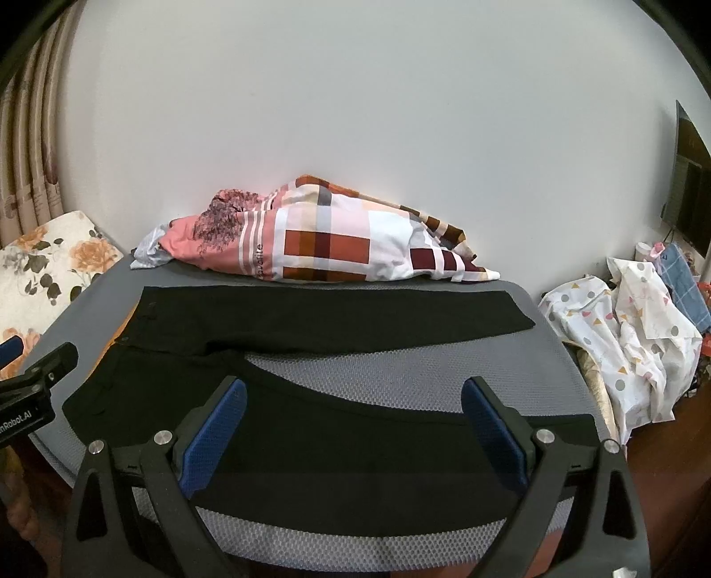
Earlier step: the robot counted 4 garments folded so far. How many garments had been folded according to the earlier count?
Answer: The earlier count was 4 garments.
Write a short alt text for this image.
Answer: Robot grippers with blue pads in front of black pants laid out on a grey surface.
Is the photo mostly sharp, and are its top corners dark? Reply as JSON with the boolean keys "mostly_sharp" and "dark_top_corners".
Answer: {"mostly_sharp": true, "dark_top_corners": true}
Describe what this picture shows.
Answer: A pair of black pants lies spread out on a grey padded surface in front of two gripper jaws with blue pads, with a bundle of patterned fabric behind it against a pale wall.
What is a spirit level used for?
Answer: A spirit level is used to check whether a surface is perfectly horizontal or vertical.
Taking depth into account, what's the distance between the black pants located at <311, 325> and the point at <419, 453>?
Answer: About 254 millimeters
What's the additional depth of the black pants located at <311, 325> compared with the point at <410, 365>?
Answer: About 59 millimeters
